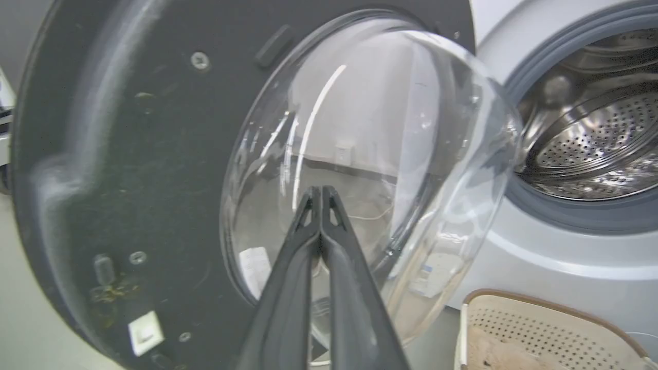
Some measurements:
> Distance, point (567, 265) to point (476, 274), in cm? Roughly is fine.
~16 cm
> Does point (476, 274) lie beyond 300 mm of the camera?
Yes.
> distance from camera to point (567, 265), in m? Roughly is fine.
Depth: 0.43 m.
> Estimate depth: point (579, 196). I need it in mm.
Point (579, 196) sits about 403 mm away.
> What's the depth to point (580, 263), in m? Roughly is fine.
Roughly 0.42 m from the viewpoint.
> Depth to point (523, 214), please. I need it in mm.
The camera is 444 mm from point (523, 214).
